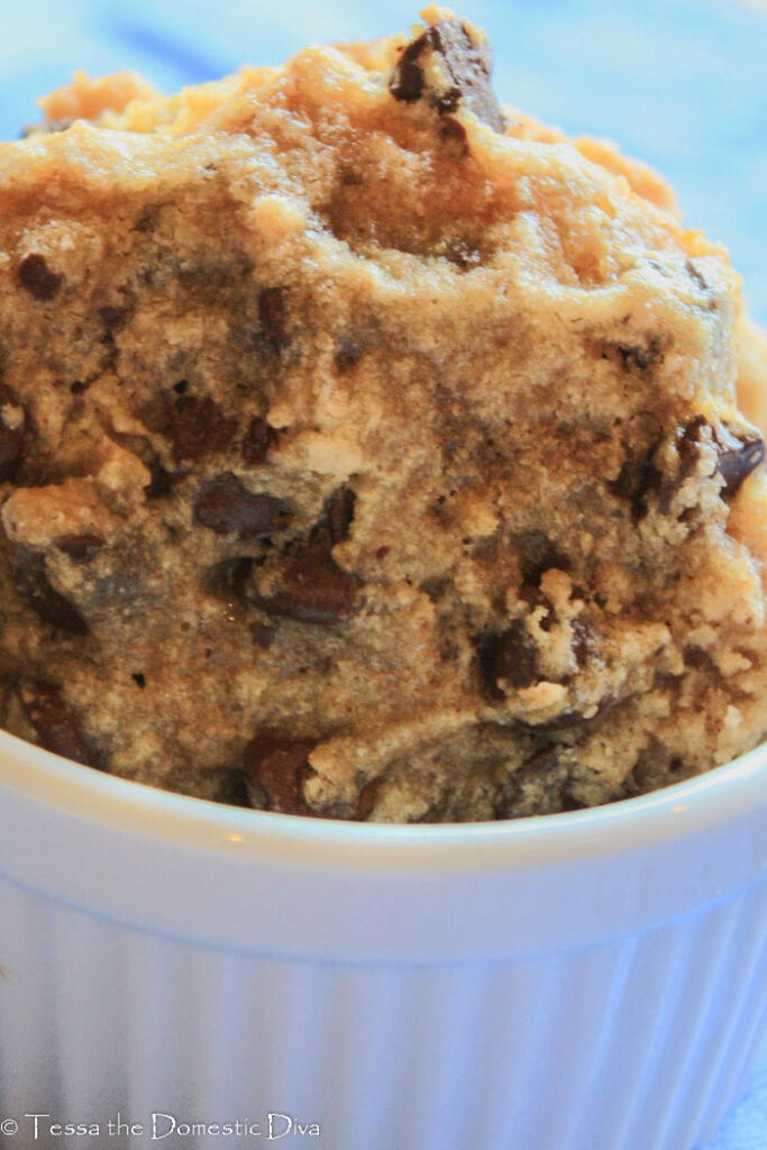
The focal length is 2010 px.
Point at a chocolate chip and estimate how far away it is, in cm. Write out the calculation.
Location: (456, 70)
Edges: (405, 47), (505, 120)
Size in the image = sqrt((505 - 405)^2 + (120 - 47)^2) = 124 px
Physical size: about 1.1 cm
Depth = focal length * physical size / size in the image = 2010 * 1.1 / 124 = 17.8 cm
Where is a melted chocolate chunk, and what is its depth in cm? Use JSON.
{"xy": [310, 586], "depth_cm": 17.4}
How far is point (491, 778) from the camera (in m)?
0.180
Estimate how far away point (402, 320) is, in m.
0.173
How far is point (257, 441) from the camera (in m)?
0.172
